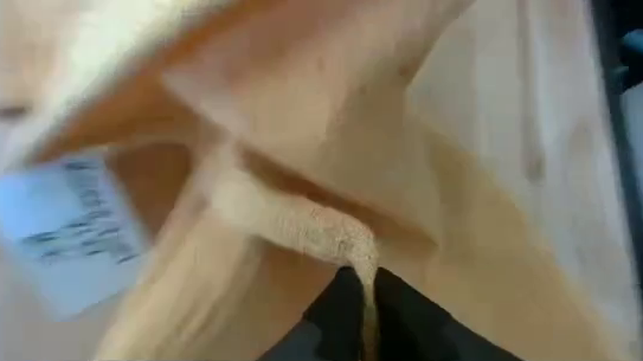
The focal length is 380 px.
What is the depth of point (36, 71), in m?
0.16
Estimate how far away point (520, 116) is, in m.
0.26
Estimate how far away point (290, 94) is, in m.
0.14
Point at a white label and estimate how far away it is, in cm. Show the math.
Location: (59, 231)
Opposite edges: (30, 169), (107, 300)
Size in the image = √((107 − 30)² + (300 − 169)²) = 152 px
Physical size ≈ 6.3 cm
Distance from the camera = focal length × physical size ÷ size in the image = 380 × 6.3 ÷ 152 = 15.8 cm
